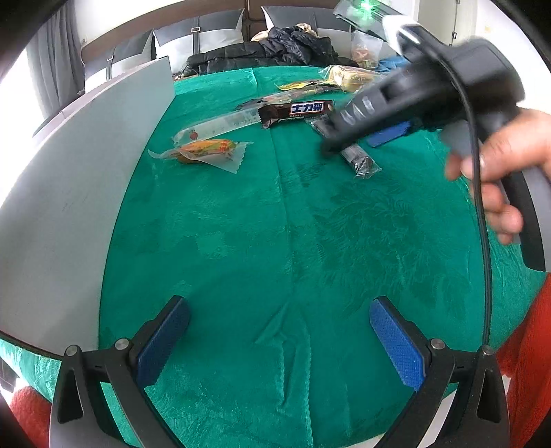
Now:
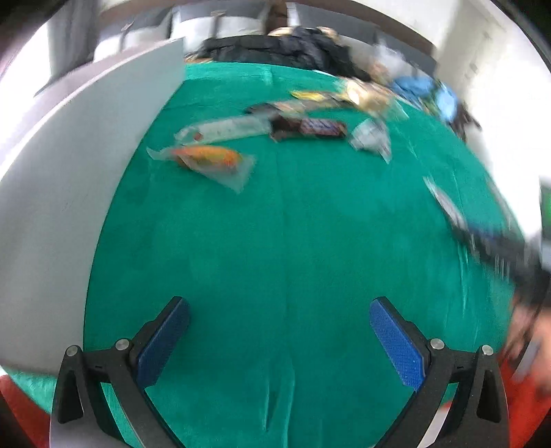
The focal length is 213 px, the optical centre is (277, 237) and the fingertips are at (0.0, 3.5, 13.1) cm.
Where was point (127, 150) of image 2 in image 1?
[131, 160]
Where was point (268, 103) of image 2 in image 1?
[256, 99]
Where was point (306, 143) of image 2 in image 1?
[296, 126]
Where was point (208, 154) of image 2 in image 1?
[205, 146]
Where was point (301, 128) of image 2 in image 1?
[290, 114]
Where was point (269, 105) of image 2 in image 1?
[257, 100]
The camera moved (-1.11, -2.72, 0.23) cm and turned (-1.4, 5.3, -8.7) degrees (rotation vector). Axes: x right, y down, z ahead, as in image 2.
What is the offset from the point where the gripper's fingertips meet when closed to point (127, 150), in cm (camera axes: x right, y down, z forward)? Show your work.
Match in image 1: (131, 160)
Lens distortion: too large to triangulate
Depth: about 16.5 cm
Right of the camera: about -15.4 cm
Down from the camera: about -8.9 cm
From the fingertips = (right, down, depth) - fingertips = (-15.4, -8.9, 16.5) - (0.0, 3.5, 13.1) = (-15.4, -12.4, 3.4) cm
If I closed now, would that point be between the fingertips? no
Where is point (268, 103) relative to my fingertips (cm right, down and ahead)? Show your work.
Match in image 1: (256, 99)
Lens distortion: too large to triangulate
Depth: about 25.6 cm
Right of the camera: about -1.3 cm
Down from the camera: about -18.7 cm
From the fingertips = (right, down, depth) - fingertips = (-1.3, -18.7, 25.6) - (0.0, 3.5, 13.1) = (-1.3, -22.2, 12.5) cm
If I closed now, would that point be between the fingertips? no
